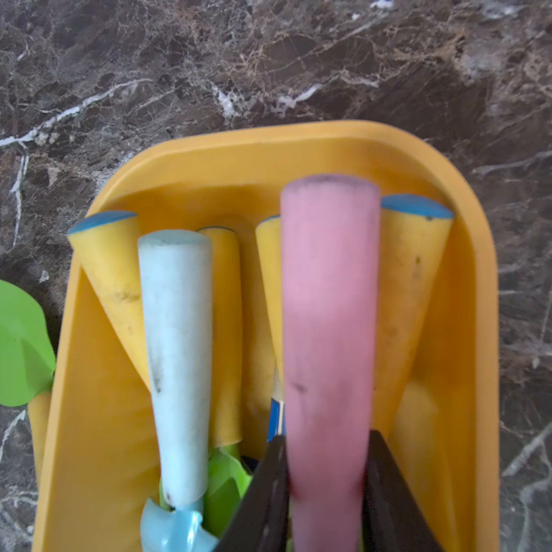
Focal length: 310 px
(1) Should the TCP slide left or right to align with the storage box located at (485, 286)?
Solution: Right.
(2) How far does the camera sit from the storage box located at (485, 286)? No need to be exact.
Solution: 0.09 m.
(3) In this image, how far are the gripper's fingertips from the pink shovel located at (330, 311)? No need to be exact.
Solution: 0.05 m.
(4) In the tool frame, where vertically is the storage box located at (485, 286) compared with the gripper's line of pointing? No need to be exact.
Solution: Up: 0.05 m.
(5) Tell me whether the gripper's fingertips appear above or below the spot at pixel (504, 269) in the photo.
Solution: Below.
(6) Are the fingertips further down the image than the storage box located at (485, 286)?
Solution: Yes.
